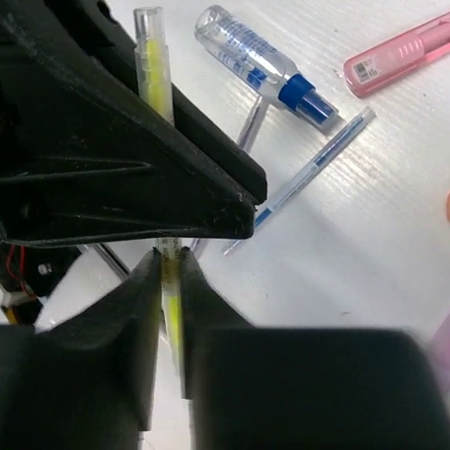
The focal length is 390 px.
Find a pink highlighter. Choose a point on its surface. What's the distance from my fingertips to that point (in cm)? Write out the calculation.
Where the fingertips would meet: pixel (170, 260), depth ≈ 14.9 cm
Pink highlighter: pixel (370, 70), depth ≈ 26.3 cm
Ahead = object depth - fingertip depth = 26.3 - 14.9 = 11.4 cm
Right of the fingertips ≈ 13.3 cm
Down from the fingertips ≈ -11.5 cm
Distance = sqrt(ahead^2 + right^2 + down^2) = sqrt(11.4^2 + 13.3^2 + (-11.5)^2) = 21.0 cm
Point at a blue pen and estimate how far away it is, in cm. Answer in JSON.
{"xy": [361, 119], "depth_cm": 27.4}
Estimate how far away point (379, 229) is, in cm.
27.1
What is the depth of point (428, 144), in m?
0.258
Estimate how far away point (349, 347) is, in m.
0.033
